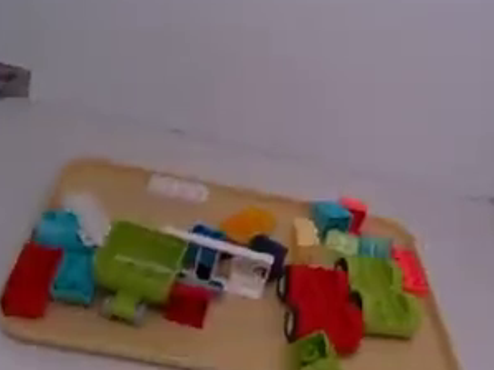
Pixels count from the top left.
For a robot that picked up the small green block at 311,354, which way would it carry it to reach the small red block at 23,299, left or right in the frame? left
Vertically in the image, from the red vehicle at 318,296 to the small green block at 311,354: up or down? down
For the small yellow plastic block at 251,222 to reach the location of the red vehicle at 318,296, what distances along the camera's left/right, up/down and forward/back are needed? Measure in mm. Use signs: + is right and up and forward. +55, -60, -83
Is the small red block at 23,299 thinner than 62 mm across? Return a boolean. true
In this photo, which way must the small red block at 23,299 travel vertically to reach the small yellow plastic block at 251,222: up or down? up
